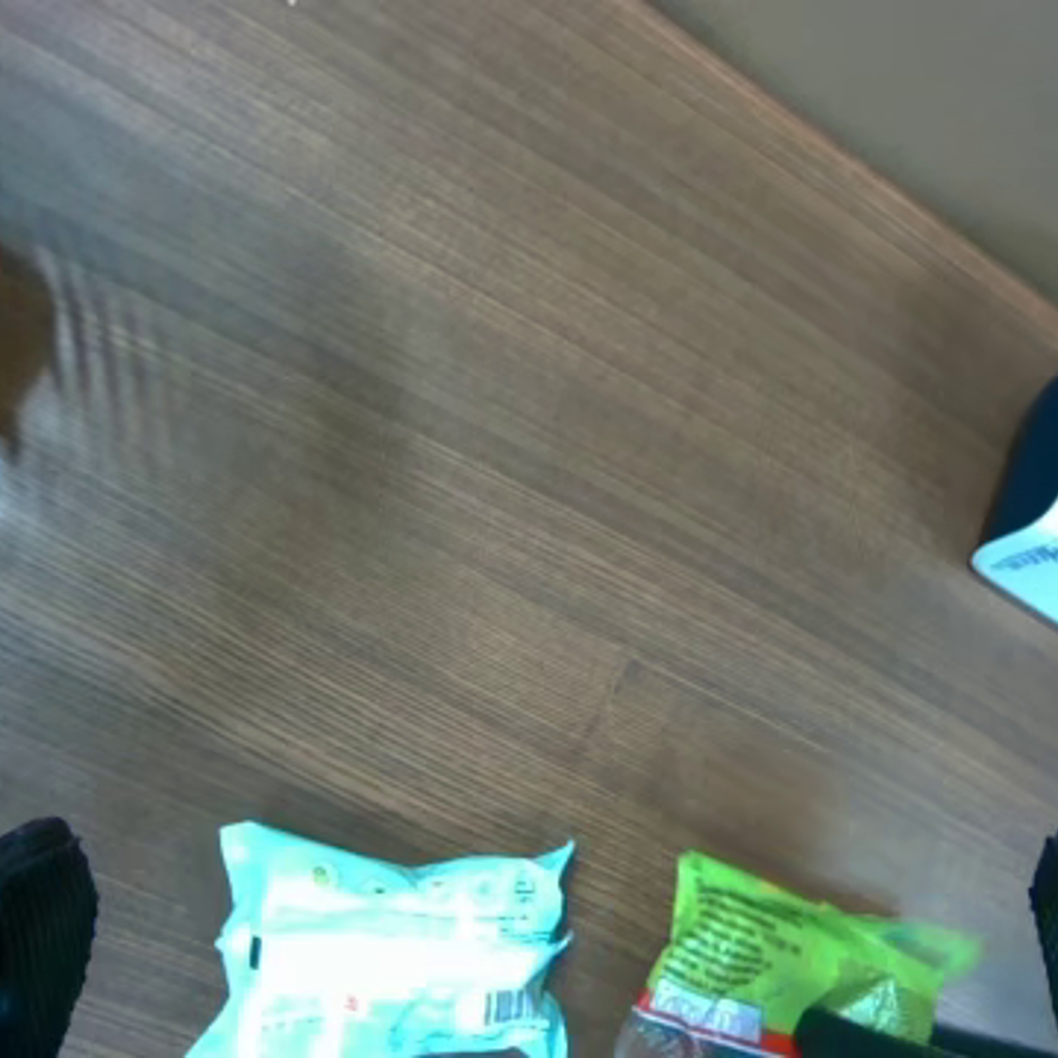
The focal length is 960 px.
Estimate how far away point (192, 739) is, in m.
0.336
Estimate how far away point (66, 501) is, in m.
0.336
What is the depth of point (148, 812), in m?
0.328
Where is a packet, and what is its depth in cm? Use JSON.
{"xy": [386, 956], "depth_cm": 31.2}
